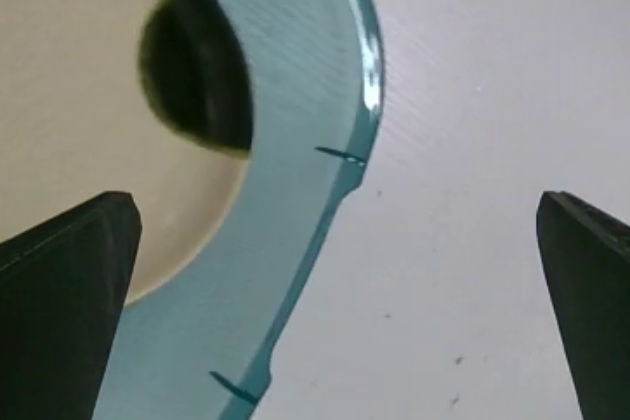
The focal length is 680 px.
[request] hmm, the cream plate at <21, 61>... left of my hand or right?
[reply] left
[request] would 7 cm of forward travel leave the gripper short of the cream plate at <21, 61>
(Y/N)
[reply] Y.
